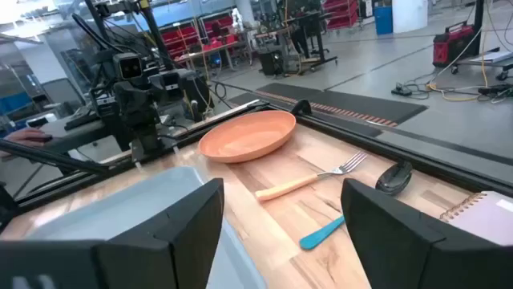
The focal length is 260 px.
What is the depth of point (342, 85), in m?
3.564
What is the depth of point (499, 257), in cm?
4.3
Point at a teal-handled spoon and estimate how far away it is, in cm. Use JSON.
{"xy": [314, 239], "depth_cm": 33.6}
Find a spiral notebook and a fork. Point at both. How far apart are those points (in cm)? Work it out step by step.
Spiral notebook: at (482, 216), depth ≈ 28.9 cm
Fork: at (266, 195), depth ≈ 43.4 cm
Offset across the image ≈ 24.2 cm
Depth offset = 43.4 - 28.9 = 14.5 cm
Distance = √(offset across the image² + depth offset²) = √(24.2² + 14.5²) = 28.2 cm
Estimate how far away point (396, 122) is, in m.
2.267
